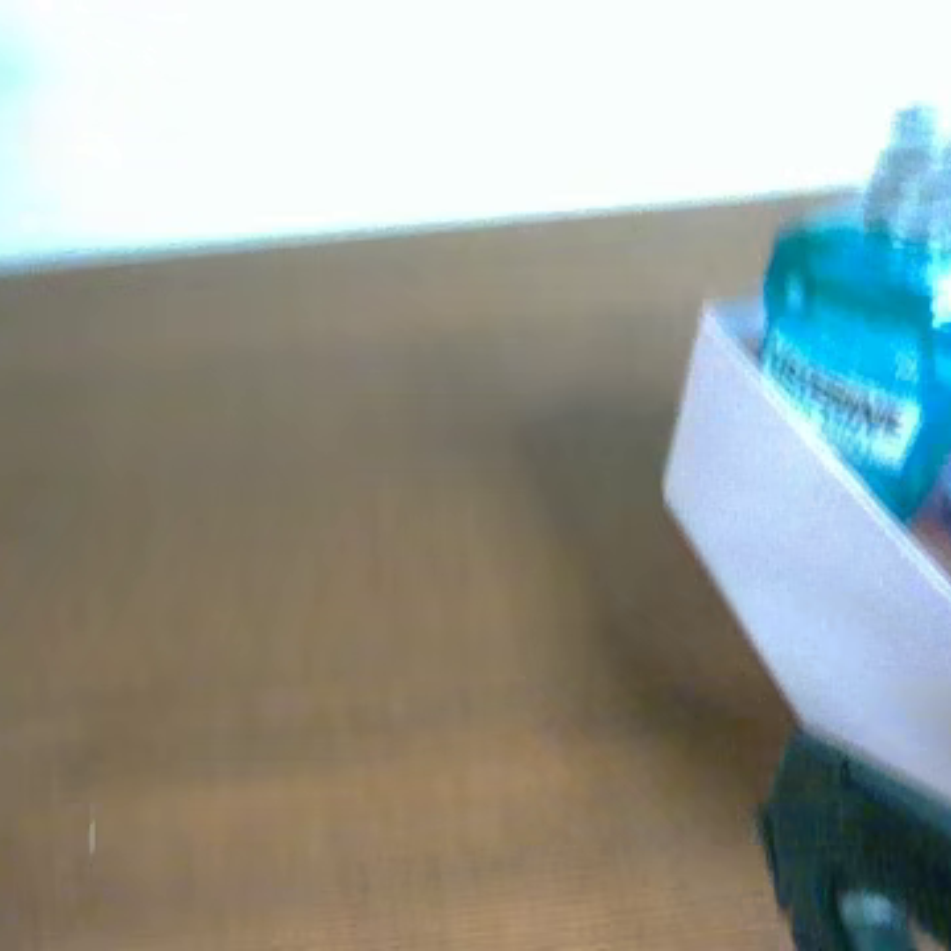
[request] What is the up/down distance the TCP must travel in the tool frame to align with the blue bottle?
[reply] 0.4 cm up.
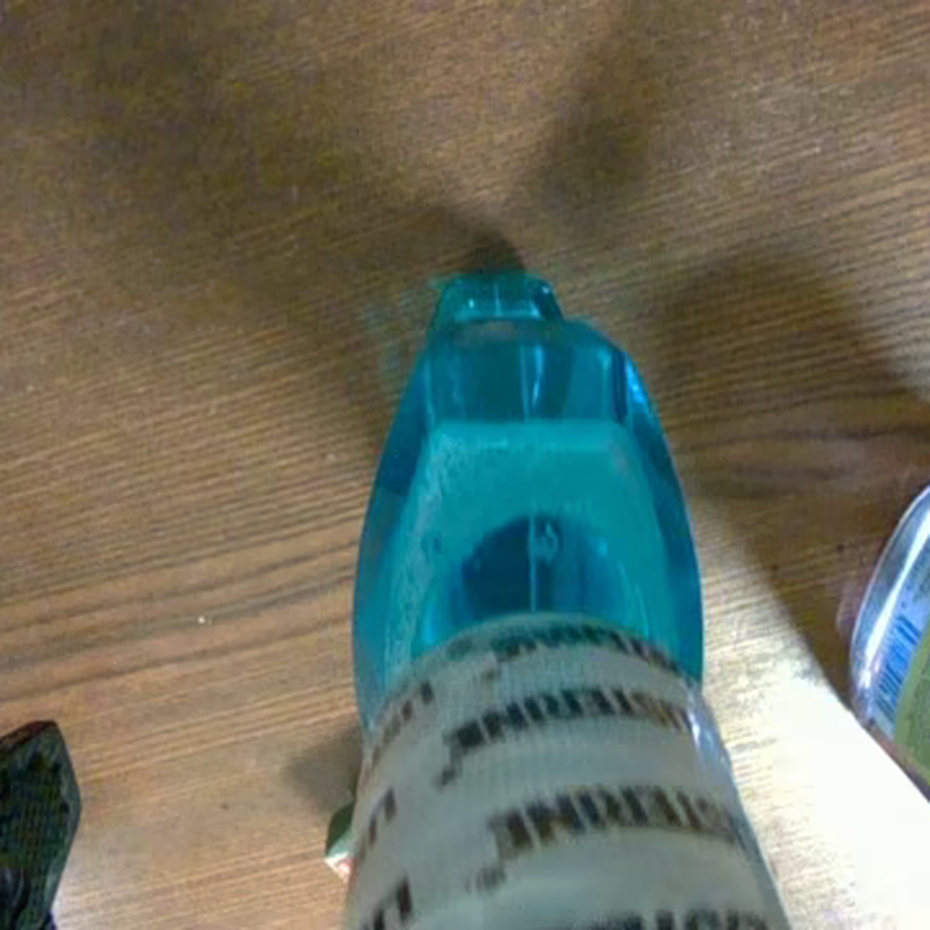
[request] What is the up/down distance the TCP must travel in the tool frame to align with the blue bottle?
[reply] 3.3 cm up.
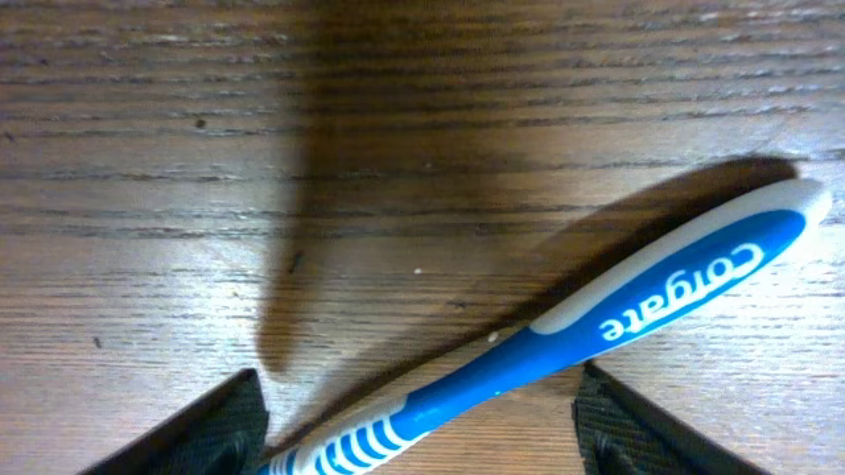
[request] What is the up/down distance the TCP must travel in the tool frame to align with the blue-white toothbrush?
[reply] 4.2 cm up.
